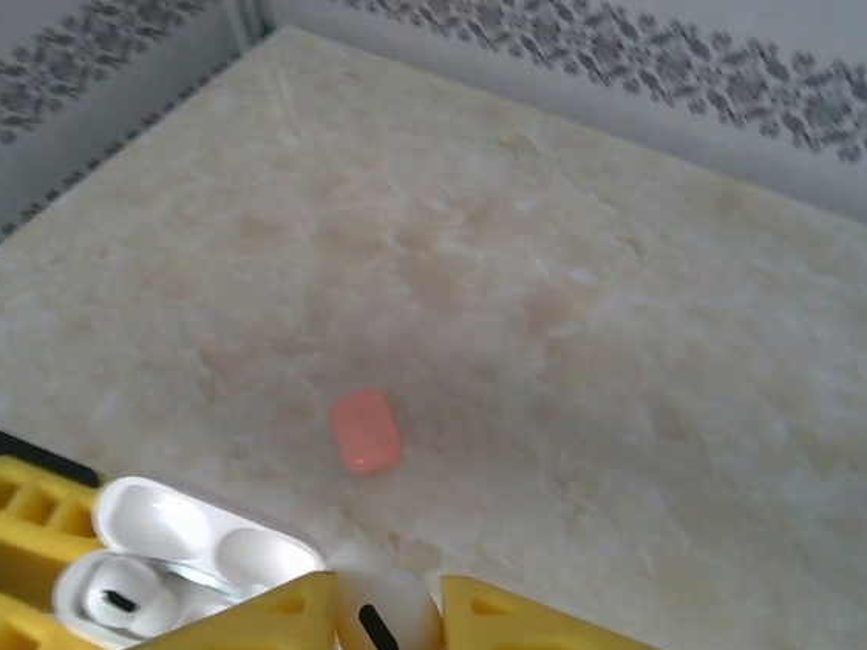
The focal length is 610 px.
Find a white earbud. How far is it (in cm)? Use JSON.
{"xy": [129, 598], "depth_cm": 13.7}
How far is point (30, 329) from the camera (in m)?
0.531
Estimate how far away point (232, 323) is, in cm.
50.7
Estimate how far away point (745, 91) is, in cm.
48.1
